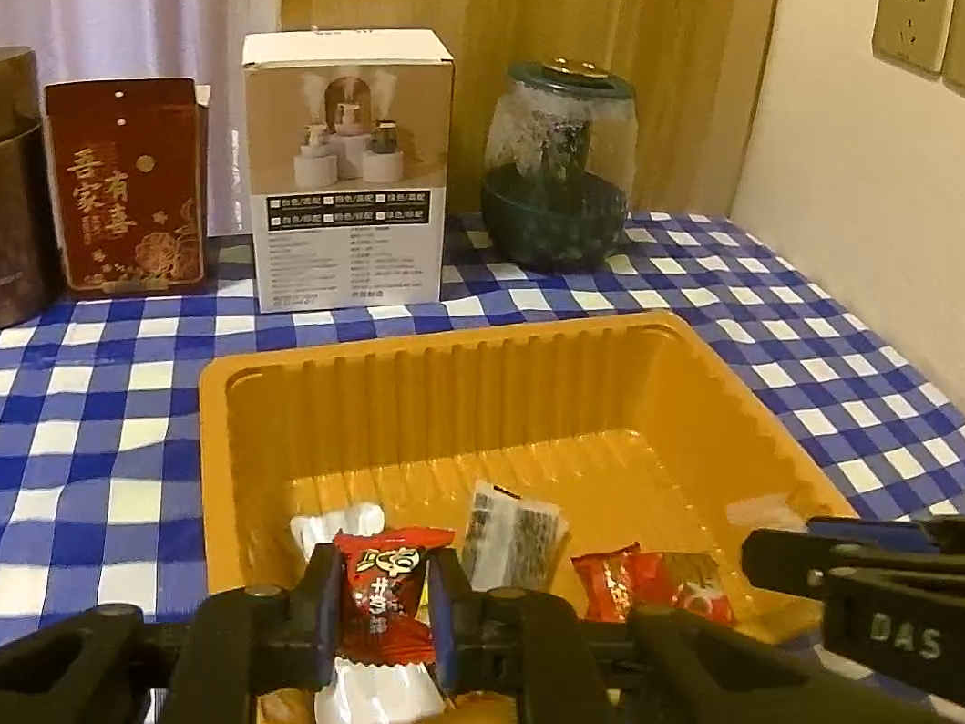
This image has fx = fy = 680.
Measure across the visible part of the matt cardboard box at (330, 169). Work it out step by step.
True span ≈ 13.2 cm
Opposite edges: (249, 173), (445, 164)
Span in pixels = √((445 − 249)² + (173 − 164)²) = 196 px
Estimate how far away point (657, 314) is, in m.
0.382
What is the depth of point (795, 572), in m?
0.170
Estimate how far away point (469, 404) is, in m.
0.369
